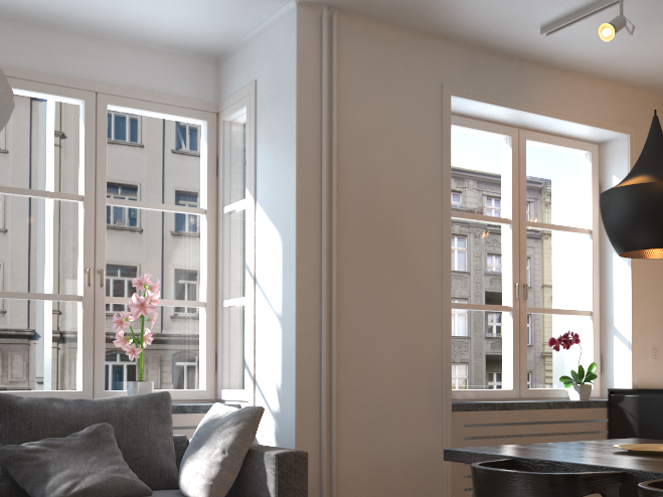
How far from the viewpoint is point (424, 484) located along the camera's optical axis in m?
4.56

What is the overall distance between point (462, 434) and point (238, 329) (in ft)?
84.0

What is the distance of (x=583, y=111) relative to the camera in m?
5.47

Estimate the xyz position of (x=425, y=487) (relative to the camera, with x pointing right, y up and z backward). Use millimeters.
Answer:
(491, -1255, -4563)

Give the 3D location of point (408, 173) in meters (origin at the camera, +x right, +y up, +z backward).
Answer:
(0.41, 0.39, -4.75)

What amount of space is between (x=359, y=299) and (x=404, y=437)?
76 centimetres

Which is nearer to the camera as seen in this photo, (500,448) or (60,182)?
(500,448)

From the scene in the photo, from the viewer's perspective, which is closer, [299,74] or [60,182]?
[299,74]

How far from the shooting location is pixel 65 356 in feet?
173

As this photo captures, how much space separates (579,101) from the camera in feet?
18.0

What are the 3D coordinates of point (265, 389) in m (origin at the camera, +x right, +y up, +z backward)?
(-0.34, -0.72, -4.53)

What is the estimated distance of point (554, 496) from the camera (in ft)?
8.25

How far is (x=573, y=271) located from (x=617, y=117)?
1749 centimetres

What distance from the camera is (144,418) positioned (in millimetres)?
4163

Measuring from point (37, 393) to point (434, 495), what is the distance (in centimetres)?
211

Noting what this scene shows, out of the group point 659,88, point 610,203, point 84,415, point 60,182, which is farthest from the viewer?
point 60,182

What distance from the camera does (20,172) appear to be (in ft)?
184

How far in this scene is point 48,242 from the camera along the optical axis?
2720 centimetres

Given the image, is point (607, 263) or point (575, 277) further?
point (575, 277)

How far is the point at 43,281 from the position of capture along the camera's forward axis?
55.4m

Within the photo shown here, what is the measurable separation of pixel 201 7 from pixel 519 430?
9.21 ft

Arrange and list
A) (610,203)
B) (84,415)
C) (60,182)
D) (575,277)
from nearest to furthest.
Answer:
(610,203), (84,415), (575,277), (60,182)

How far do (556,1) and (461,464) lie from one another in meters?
2.41
